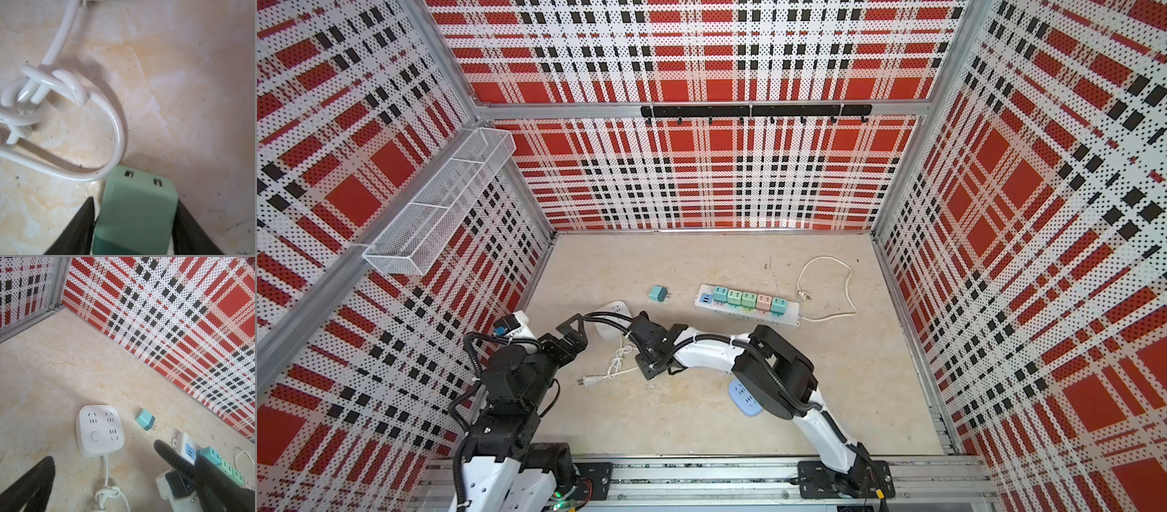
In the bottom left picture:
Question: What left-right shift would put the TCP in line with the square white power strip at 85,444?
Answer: Left 0.071m

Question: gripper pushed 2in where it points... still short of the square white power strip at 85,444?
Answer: Yes

